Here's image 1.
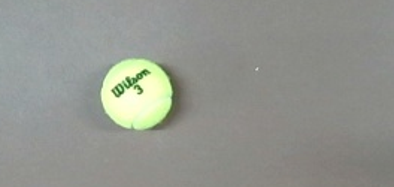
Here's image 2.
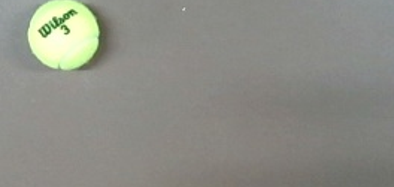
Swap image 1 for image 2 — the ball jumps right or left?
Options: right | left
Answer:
left
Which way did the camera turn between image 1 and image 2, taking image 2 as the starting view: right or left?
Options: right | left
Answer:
left
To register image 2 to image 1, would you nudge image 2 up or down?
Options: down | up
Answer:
down
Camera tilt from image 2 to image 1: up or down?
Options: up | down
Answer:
up
